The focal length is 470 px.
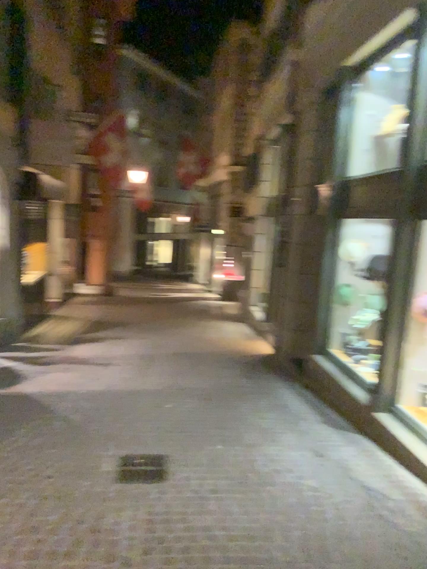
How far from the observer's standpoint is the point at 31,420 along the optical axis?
4512mm

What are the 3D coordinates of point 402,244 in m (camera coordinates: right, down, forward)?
(1.76, -0.31, 4.38)

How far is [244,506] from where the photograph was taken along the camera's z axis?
319 centimetres

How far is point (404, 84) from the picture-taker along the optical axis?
4.39 meters

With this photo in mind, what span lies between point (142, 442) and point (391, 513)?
82.5 inches

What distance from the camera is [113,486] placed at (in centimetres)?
339

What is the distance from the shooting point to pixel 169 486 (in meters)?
3.43

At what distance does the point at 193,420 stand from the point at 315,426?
124 centimetres

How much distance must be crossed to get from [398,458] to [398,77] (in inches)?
138

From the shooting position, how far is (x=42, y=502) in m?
3.10

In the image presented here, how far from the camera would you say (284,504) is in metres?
3.24

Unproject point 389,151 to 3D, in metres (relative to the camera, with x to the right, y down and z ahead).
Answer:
(1.69, -1.22, 4.53)

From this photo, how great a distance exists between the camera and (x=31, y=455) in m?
3.79

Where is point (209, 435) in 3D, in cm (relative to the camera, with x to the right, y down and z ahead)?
(-3, 148, 444)

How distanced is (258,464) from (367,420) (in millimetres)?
1343

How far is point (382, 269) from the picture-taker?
15.3 ft
